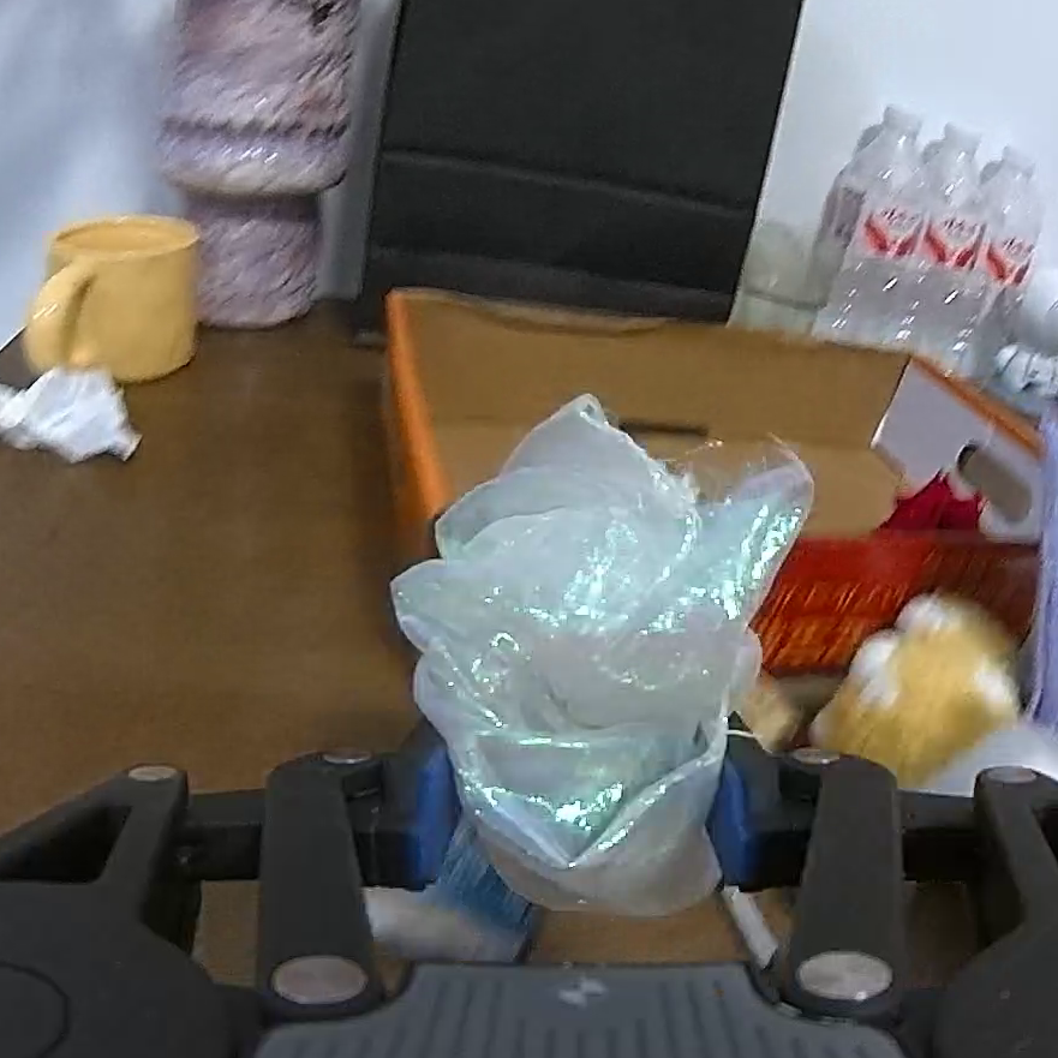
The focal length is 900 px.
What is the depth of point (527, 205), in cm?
56.4
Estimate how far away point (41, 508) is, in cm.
34.6
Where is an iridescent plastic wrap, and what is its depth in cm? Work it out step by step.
Pixel: (579, 622)
Edge pixels: (397, 609), (734, 692)
Span in the image = sqrt((734 - 397)^2 + (692 - 609)^2) = 347 px
Real span: about 5.2 cm
Distance from the camera = focal length * real span / span in the image = 900 * 5.2 / 347 = 13.5 cm
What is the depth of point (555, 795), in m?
0.124
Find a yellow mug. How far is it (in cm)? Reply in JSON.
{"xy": [112, 308], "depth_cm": 44.3}
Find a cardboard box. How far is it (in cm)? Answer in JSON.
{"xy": [479, 372], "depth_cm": 48.4}
